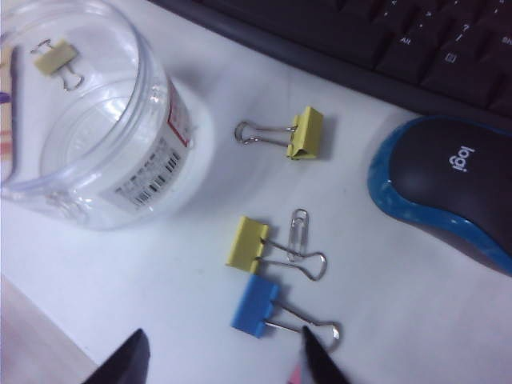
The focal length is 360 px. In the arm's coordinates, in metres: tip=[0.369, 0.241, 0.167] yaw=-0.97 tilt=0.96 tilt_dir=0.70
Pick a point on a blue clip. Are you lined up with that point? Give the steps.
Blue clip: at (257, 305)
Spot straight below the gripper: (266, 339)
Gap right in the picture ≈ -0.003 m
Gap up in the picture ≈ 0.014 m
Picture right, in the arm's axes = (cos(yaw), sin(yaw)) = (cos(-0.97), sin(-0.97)) = (0.565, -0.825)
Picture up, in the arm's axes = (-sin(yaw), cos(yaw)) = (0.825, 0.565)
Move = gap right · picture right + gap up · picture up = -0.003 · (0.565, -0.825) + 0.014 · (0.825, 0.565) = (0.010, 0.010) m
Goal = tip + move = (0.369, 0.241) + (0.010, 0.010) = (0.379, 0.251) m
Length of the move = √(0.010² + 0.010²) = 0.014 m
Lined up (within 0.02 m)? 0.014 < 0.02, so yes
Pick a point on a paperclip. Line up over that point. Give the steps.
Paperclip: at (299, 232)
Spot straight below the gripper: (266, 339)
Gap right in the picture ≈ 0.017 m
Gap up in the picture ≈ 0.050 m
Picture right, in the arm's axes = (cos(yaw), sin(yaw)) = (cos(-0.97), sin(-0.97)) = (0.565, -0.825)
Picture up, in the arm's axes = (-sin(yaw), cos(yaw)) = (0.825, 0.565)
Move = gap right · picture right + gap up · picture up = 0.017 · (0.565, -0.825) + 0.050 · (0.825, 0.565) = (0.051, 0.014) m
Goal = tip + move = (0.369, 0.241) + (0.051, 0.014) = (0.420, 0.255) m
Length of the move = √(0.051² + 0.014²) = 0.053 m
Lined up already (within 0.02 m)? 0.053 ≥ 0.02, so no
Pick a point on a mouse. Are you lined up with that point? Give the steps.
Mouse: at (448, 192)
Spot straight below the gripper: (266, 339)
Gap right in the picture ≈ 0.078 m
Gap up in the picture ≈ 0.056 m
Picture right, in the arm's axes = (cos(yaw), sin(yaw)) = (cos(-0.97), sin(-0.97)) = (0.565, -0.825)
Picture up, in the arm's axes = (-sin(yaw), cos(yaw)) = (0.825, 0.565)
Move = gap right · picture right + gap up · picture up = 0.078 · (0.565, -0.825) + 0.056 · (0.825, 0.565) = (0.090, -0.033) m
Goal = tip + move = (0.369, 0.241) + (0.090, -0.033) = (0.459, 0.208) m
Length of the move = √(0.090² + (-0.033)²) = 0.096 m
Lined up (within 0.02 m)? 0.096 ≥ 0.02, so no
